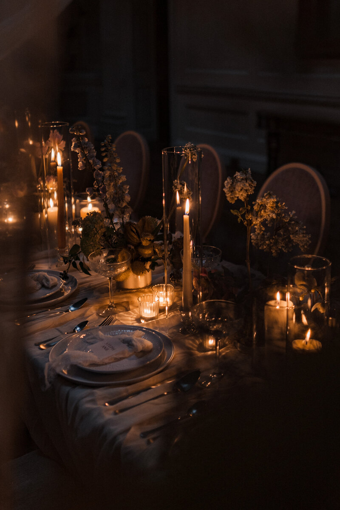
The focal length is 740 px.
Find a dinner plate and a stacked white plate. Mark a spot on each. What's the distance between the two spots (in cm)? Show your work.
Dinner plate: pixel (114, 378), depth ≈ 161.7 cm
Stacked white plate: pixel (117, 367), depth ≈ 163.1 cm
Gap in the image plane ≈ 2.1 cm
Depth gap = 163.1 - 161.7 = 1.4 cm
Straight-line distance = √(gap in the image plane² + depth gap²) = √(2.1² + 1.4²) = 2.5 cm
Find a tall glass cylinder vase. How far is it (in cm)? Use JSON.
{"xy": [182, 211], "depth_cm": 177.4}
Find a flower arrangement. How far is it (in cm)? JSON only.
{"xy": [114, 211], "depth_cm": 204.5}
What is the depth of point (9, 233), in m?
0.931
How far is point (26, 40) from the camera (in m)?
0.945
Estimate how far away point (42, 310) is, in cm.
197.7
